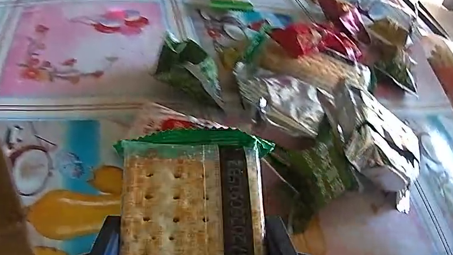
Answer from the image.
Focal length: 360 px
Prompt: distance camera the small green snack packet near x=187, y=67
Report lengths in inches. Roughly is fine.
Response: 8

